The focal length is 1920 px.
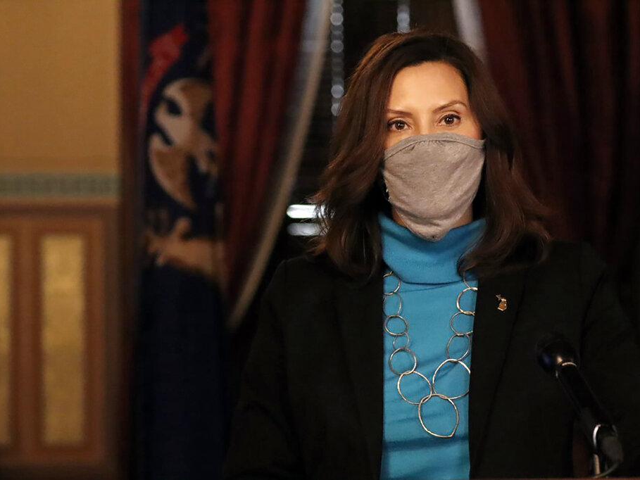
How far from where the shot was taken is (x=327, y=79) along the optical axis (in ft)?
26.2

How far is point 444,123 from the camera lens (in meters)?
3.41

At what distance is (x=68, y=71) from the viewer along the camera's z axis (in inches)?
305

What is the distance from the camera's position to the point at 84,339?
7.71 meters

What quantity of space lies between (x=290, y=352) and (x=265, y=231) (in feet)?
14.0

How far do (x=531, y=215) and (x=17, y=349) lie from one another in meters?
4.50

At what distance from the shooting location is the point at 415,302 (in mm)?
3429

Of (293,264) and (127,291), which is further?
(127,291)

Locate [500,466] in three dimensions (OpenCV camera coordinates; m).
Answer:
(0.29, 0.36, 3.08)

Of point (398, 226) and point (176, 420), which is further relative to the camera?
point (176, 420)

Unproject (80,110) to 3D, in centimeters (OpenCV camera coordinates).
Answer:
(-96, -52, 774)

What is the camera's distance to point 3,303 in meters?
7.71

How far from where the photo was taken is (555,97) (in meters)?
7.52

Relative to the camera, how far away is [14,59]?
306 inches

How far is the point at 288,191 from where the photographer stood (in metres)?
7.61

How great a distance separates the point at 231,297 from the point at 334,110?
0.98 m

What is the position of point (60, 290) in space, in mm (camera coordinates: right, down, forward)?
(-1042, 202, 7741)

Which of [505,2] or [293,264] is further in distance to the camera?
[505,2]

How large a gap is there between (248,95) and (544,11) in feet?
4.01

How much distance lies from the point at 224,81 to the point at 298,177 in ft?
2.35

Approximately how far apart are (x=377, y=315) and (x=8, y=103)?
15.2ft
